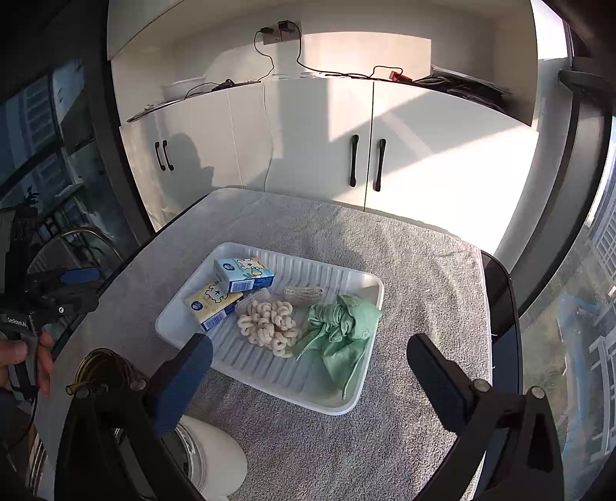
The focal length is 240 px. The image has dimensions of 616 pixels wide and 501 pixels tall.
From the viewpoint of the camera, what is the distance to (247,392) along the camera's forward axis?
0.785 feet

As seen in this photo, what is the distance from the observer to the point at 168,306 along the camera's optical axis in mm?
289

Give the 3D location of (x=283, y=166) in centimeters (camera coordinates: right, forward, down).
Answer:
(-6.8, 59.1, -27.1)

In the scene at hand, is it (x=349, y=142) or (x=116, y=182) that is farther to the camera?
(x=116, y=182)

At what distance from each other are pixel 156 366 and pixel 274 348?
177mm

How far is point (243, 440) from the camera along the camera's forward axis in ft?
0.648

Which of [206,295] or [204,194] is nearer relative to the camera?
[206,295]

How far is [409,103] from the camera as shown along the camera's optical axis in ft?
1.190

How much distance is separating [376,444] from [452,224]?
19.88 inches

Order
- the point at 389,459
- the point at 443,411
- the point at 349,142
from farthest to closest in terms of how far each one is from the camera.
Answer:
the point at 349,142 → the point at 389,459 → the point at 443,411

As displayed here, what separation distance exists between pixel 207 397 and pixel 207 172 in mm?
711

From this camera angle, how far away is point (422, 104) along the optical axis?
1.154ft

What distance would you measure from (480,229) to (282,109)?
0.564 metres

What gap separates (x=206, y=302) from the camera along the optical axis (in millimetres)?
298

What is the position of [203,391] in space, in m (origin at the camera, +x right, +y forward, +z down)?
(-0.128, 0.236, 0.149)

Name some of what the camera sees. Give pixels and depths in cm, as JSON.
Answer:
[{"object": "yellow tissue pack", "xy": [211, 305], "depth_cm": 29.7}, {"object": "blue-white tissue pack", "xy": [245, 274], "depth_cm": 30.9}, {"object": "white ribbed tray", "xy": [239, 358], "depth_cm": 26.8}, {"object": "green cloth scrunchie", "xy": [341, 332], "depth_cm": 24.4}, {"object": "cream looped scrunchie", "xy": [268, 324], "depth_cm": 26.6}]

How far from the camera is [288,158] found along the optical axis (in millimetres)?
568

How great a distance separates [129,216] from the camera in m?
1.025
